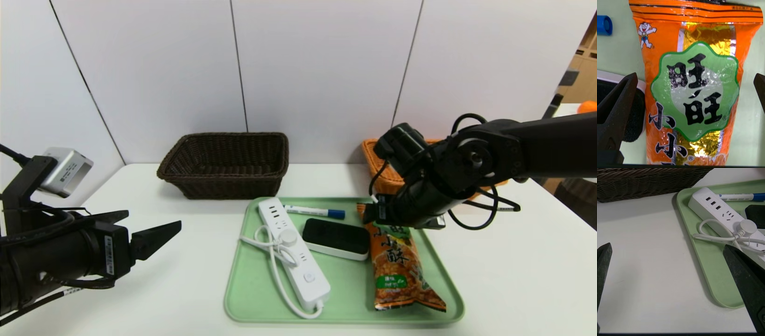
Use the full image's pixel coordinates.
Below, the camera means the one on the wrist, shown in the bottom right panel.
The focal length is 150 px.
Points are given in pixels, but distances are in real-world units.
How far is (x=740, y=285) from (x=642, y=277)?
185mm

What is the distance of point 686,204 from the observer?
0.345 meters

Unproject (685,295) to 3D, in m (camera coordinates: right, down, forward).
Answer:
(0.008, 0.075, 0.264)

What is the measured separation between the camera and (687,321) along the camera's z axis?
24.7 centimetres

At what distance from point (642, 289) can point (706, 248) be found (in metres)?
0.146

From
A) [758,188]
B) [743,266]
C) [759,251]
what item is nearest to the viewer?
[743,266]

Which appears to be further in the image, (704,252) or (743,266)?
(704,252)

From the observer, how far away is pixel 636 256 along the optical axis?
270 mm

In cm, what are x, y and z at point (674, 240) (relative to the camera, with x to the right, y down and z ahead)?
(-1.4, -2.2, 30.3)

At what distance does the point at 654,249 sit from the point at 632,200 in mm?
127

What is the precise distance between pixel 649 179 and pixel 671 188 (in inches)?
2.89

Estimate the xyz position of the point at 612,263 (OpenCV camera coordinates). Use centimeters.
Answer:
(-12.3, 2.1, 25.4)

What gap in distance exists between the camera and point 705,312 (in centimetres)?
26.0

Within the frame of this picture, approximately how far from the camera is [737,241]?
0.291 metres

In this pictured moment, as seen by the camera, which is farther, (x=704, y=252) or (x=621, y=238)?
(x=704, y=252)

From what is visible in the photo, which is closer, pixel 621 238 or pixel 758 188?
pixel 621 238

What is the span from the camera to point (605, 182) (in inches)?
9.02

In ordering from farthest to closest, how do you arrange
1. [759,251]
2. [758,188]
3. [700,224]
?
1. [758,188]
2. [700,224]
3. [759,251]

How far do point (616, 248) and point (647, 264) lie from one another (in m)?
0.066

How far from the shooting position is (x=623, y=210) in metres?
0.304

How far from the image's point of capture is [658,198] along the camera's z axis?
13.33 inches

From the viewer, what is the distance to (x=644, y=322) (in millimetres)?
229

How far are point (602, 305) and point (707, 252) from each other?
211 millimetres
